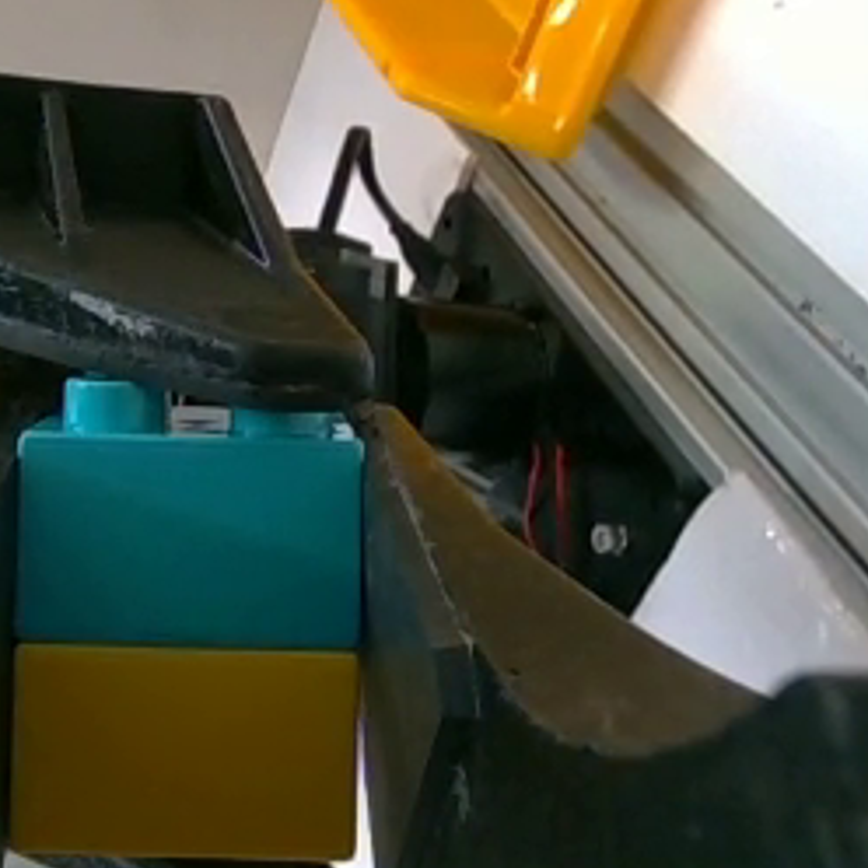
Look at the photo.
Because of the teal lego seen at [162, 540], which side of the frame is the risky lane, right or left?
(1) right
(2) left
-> (2) left
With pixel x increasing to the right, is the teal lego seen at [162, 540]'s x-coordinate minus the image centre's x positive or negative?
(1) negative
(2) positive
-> (1) negative
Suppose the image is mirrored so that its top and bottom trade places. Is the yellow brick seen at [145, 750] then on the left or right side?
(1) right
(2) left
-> (2) left
